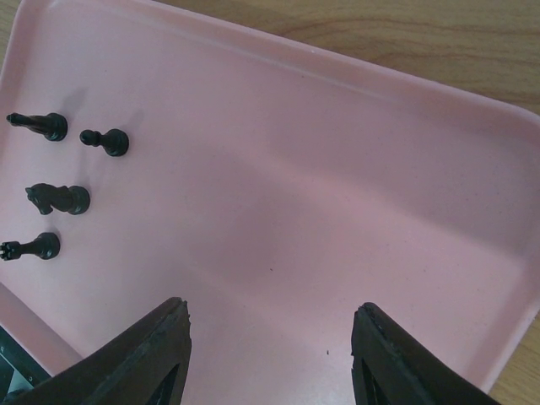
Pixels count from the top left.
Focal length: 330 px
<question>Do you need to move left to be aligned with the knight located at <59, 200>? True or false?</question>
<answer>True</answer>
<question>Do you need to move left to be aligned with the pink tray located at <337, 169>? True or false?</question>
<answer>False</answer>
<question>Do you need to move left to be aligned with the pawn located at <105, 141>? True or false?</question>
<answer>True</answer>
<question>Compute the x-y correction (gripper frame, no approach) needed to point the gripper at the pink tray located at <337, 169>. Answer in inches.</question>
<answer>Right 1.1 inches, up 0.9 inches</answer>
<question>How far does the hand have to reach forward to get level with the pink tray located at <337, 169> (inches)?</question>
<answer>2.5 inches</answer>
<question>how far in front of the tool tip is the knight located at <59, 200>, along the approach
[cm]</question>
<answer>9.4 centimetres</answer>
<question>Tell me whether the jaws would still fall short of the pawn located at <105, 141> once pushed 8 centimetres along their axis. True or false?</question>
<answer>True</answer>
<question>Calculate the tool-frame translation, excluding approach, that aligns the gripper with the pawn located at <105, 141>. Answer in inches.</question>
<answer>Left 3.6 inches, up 1.0 inches</answer>
